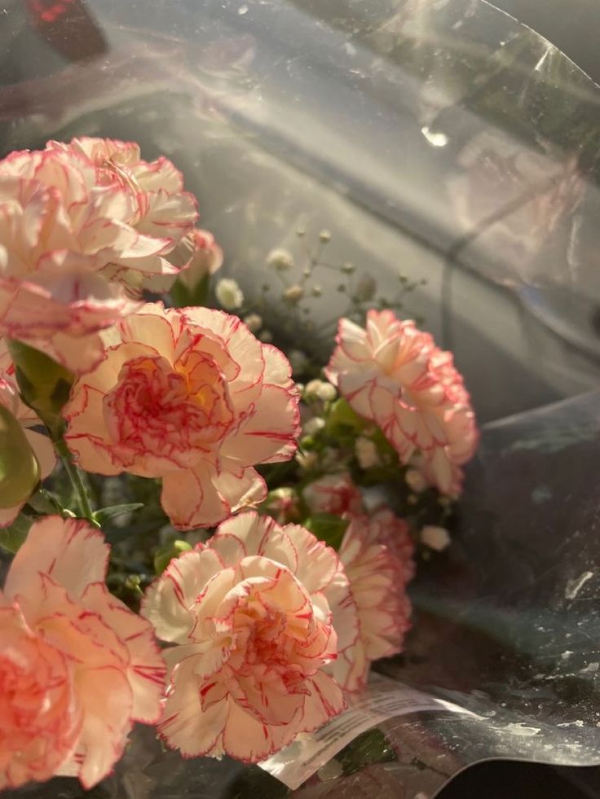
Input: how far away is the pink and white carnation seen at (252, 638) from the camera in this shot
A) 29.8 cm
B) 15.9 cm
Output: A
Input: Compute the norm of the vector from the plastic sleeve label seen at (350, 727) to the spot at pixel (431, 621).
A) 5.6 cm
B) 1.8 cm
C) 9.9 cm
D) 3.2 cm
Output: C
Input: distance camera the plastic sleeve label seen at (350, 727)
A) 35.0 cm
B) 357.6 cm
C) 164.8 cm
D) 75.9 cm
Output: A
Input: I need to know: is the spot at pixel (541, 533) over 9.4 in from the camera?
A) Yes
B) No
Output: A
